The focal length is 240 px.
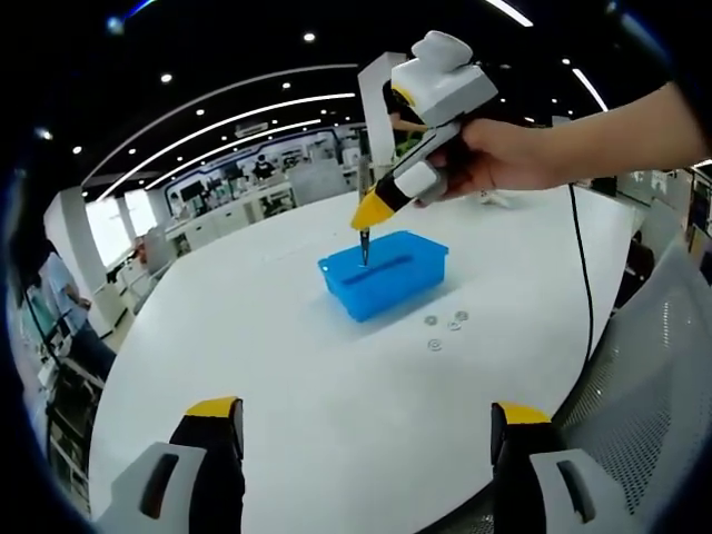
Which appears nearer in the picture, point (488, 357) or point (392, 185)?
point (392, 185)

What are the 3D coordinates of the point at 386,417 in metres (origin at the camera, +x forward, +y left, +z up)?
(0.190, -0.016, -0.119)

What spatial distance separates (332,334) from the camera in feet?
0.968

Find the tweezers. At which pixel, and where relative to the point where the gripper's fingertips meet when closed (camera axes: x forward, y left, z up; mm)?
(364, 248), offset (129, 8, 99)

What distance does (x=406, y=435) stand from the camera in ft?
0.562

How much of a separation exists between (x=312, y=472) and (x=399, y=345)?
0.547ft

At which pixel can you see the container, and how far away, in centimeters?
[384,273], 39.5 centimeters

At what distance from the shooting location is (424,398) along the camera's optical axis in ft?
0.654

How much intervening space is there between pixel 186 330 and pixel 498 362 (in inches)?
20.20

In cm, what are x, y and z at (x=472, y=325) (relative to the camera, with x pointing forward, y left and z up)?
(26.4, -12.6, -4.7)

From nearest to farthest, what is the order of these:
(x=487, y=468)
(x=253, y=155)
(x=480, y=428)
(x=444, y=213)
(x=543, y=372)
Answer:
(x=487, y=468)
(x=480, y=428)
(x=543, y=372)
(x=444, y=213)
(x=253, y=155)

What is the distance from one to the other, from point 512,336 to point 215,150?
537.5cm

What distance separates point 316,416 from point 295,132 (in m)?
5.006

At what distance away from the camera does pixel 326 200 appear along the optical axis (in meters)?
1.024

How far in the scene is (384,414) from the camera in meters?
0.193

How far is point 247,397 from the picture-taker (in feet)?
0.732

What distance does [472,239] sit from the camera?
1.500ft

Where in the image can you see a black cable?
[582, 256]

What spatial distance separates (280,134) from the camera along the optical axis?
12.172 feet

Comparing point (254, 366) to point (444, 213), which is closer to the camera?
point (254, 366)
